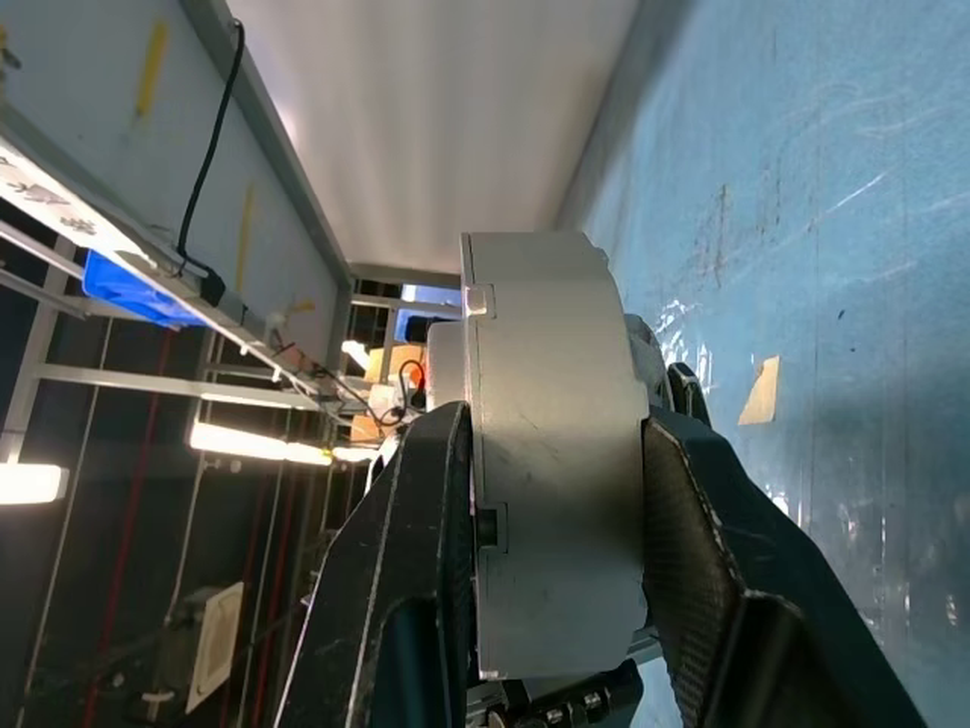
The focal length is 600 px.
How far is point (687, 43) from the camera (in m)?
0.419
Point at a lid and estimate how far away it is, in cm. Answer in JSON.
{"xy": [523, 457], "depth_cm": 8.6}
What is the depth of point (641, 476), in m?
0.085
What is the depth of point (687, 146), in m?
0.391
